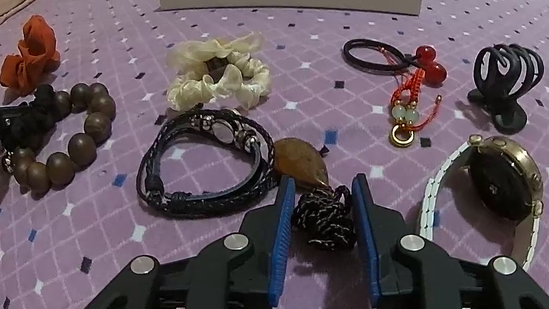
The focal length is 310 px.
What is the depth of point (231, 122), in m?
0.16
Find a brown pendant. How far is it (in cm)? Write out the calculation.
Location: (298, 161)
Edges: (274, 163), (324, 163)
Size in the image = 324 - 274 = 50 px
Actual size ≈ 2.4 cm
Depth = focal length · actual size / size in the image = 310 · 2.4 / 50 = 14.9 cm
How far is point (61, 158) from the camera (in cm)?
13.0
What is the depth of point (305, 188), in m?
0.14
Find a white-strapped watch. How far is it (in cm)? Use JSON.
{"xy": [506, 179], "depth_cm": 11.3}
